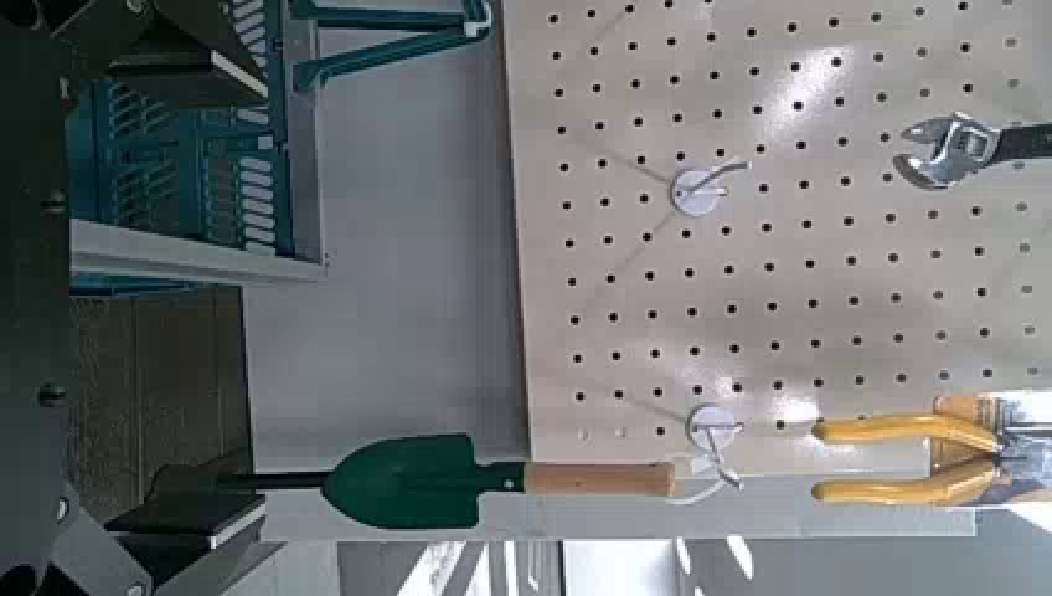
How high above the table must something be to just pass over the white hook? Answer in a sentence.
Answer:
Its top is 4 cm up.
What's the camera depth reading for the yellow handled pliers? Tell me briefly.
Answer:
30 cm or so.
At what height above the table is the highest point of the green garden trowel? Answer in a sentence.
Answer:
It reaches 14 cm.
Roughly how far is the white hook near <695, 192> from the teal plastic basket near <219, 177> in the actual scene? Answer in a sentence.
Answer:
I'd say 32 cm.
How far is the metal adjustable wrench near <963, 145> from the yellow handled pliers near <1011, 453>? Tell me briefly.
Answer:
Roughly 18 cm.
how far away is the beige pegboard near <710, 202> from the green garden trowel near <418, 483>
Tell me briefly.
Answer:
Around 28 cm, point to point.
